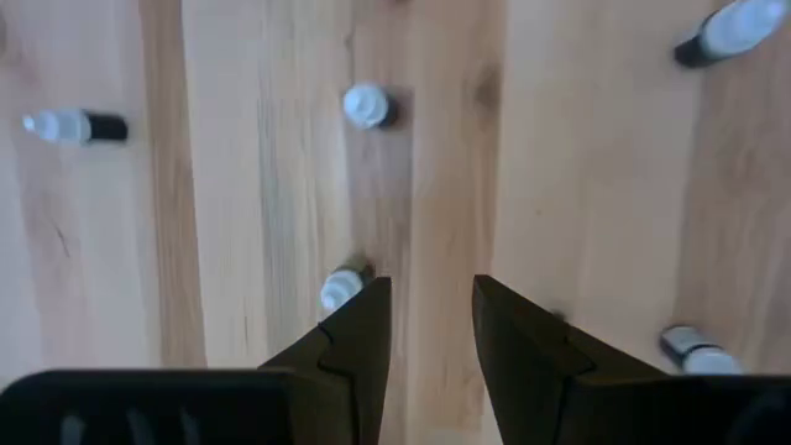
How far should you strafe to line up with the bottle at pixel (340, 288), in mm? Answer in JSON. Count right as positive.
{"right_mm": -38}
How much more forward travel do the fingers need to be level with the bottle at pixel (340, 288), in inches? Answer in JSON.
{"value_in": 2.8}
